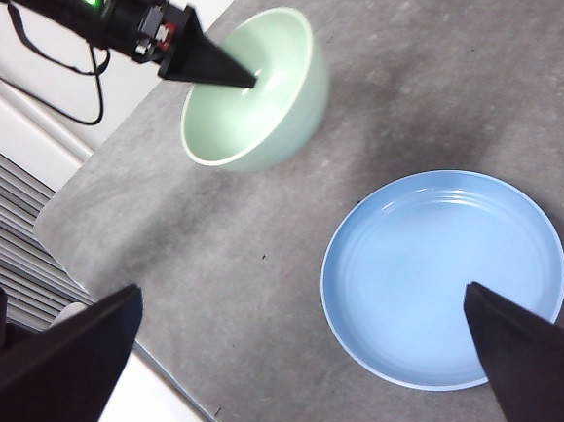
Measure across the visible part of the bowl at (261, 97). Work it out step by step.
Actual span ≈ 13.6 cm
Edge pixels: (216, 167), (308, 21)
Span in the image = sqrt((308 - 216)^2 + (167 - 21)^2) = 173 px
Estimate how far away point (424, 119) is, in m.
0.499
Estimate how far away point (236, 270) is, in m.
0.490
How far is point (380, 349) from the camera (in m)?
0.366
